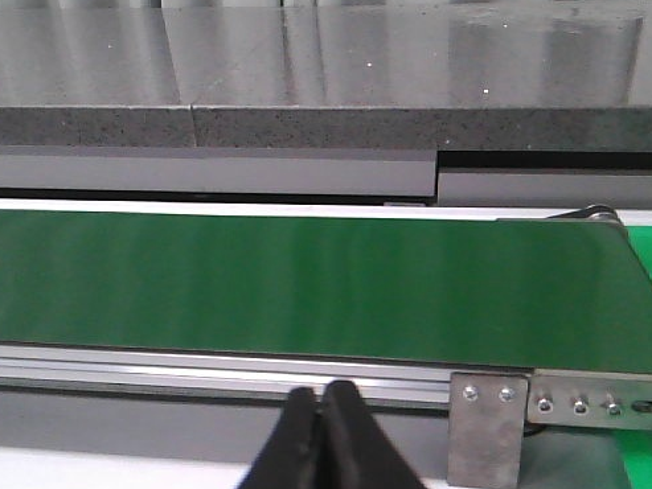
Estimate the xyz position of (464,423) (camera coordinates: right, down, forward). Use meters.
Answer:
(0.065, 0.084, 0.305)

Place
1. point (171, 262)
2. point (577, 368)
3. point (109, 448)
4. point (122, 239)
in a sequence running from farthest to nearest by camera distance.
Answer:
point (122, 239), point (171, 262), point (109, 448), point (577, 368)

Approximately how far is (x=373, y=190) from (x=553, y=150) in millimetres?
164

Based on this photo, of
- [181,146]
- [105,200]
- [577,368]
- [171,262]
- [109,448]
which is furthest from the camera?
[105,200]

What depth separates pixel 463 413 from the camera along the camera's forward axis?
0.303 meters

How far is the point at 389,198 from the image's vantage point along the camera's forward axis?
24.91 inches

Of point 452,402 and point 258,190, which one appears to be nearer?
point 452,402

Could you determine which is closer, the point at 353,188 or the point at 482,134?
the point at 482,134

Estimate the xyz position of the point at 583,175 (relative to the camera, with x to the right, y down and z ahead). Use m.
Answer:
(0.233, -0.063, 0.598)

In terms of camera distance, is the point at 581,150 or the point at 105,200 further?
the point at 105,200

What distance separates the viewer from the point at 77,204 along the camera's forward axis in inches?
25.46

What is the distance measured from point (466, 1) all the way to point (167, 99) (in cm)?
76.4

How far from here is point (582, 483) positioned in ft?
1.063

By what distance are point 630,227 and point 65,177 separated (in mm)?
518

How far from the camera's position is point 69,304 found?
13.84 inches

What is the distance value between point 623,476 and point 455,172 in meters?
0.341

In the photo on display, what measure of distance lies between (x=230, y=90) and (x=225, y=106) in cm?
6.0

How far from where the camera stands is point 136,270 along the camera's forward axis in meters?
0.383

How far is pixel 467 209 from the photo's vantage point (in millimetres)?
617

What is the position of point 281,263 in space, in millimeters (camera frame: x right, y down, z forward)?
(-27, 11, 384)

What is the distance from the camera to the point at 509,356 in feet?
0.984

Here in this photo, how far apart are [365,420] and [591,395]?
0.734 ft

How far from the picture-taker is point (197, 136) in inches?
23.96
